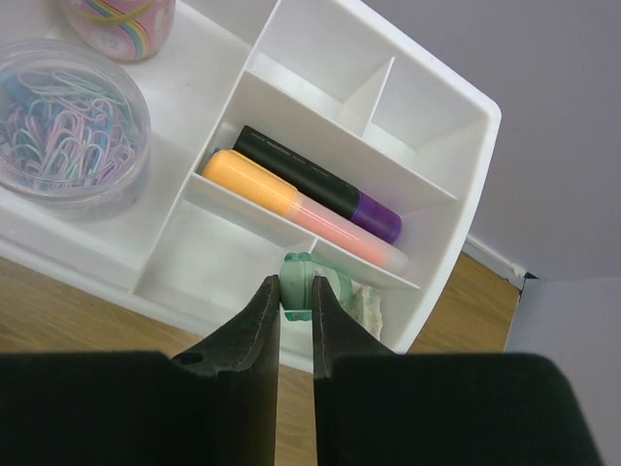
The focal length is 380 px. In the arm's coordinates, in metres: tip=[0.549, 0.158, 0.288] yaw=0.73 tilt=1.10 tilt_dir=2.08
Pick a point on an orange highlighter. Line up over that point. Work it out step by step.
Orange highlighter: pixel (229, 169)
Going straight down, the gripper lands at: (297, 285)
Gap right in the image: about -0.024 m
Gap up in the image: about 0.051 m
Image right, in the arm's axes = (cos(yaw), sin(yaw)) = (cos(0.73), sin(0.73)) = (0.745, 0.667)
Image up, in the arm's axes = (-sin(yaw), cos(yaw)) = (-0.667, 0.745)
Move = gap right * image right + gap up * image up = -0.024 * (0.745, 0.667) + 0.051 * (-0.667, 0.745) = (-0.052, 0.022) m
Goal = tip + move = (0.549, 0.158) + (-0.052, 0.022) = (0.497, 0.180) m
Distance to move = sqrt((-0.052)^2 + 0.022^2) = 0.056 m
Lined up before moving (within 0.02 m)? 0.056 >= 0.02, so no
